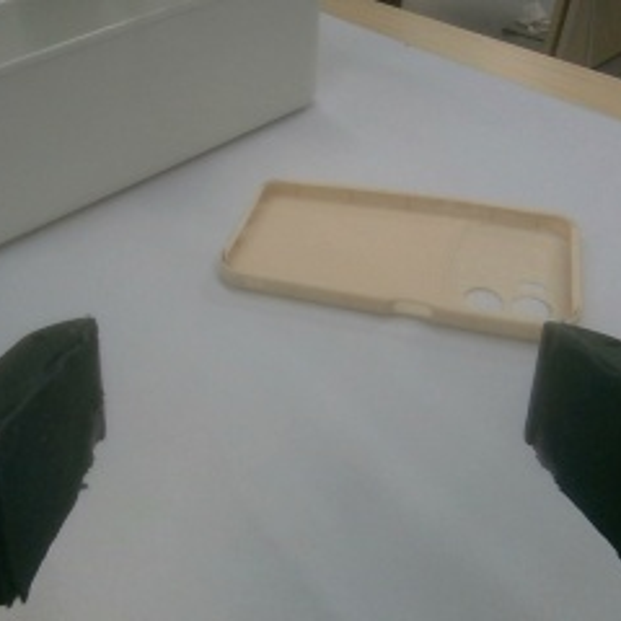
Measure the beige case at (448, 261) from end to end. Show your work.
True span ≈ 17.0 cm
Opposite edges: (240, 227), (577, 283)
Apparent span = √((577 - 240)² + (283 - 227)²) = 342 px
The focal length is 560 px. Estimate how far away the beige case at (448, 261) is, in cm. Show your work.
Distance from the camera = focal length × true span / apparent span = 560 × 17.0 / 342 = 27.8 cm
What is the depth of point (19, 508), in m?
0.068
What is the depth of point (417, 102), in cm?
39.0
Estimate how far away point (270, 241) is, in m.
0.302
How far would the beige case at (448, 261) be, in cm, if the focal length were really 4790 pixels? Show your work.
Distance from the camera = focal length × true span / apparent span = 4790 × 17.0 / 342 = 238.1 cm
